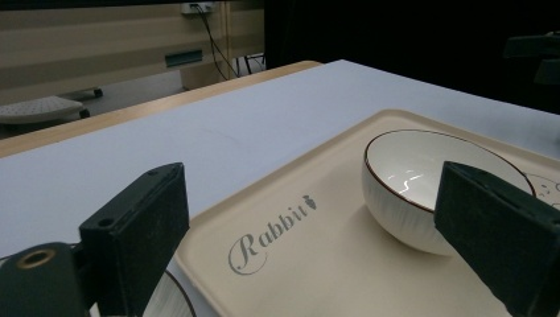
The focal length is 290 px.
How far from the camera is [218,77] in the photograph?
1.64 m

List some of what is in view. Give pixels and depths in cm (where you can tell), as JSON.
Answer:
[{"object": "bowl", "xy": [402, 192]}, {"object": "tray", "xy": [291, 264], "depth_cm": 21.2}]

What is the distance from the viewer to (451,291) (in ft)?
0.65

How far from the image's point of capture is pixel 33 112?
138.6 centimetres

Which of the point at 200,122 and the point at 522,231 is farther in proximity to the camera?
the point at 200,122

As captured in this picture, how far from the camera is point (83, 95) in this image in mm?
1777

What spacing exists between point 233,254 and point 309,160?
0.14 metres

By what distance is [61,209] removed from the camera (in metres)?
0.25

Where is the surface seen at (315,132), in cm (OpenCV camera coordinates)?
(4.7, -3.5, 38.6)

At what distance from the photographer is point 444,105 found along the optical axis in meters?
0.49

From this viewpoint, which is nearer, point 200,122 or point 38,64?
point 200,122

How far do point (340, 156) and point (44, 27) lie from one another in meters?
1.23

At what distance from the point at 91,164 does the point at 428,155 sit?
1.119 ft

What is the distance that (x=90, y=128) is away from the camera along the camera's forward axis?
0.41 metres

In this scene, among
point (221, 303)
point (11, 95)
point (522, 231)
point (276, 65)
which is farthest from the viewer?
point (276, 65)

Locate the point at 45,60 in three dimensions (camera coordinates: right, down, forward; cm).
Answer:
(-87.6, -36.8, 106.1)

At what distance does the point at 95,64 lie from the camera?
46.74 inches

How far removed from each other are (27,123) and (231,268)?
1.83m
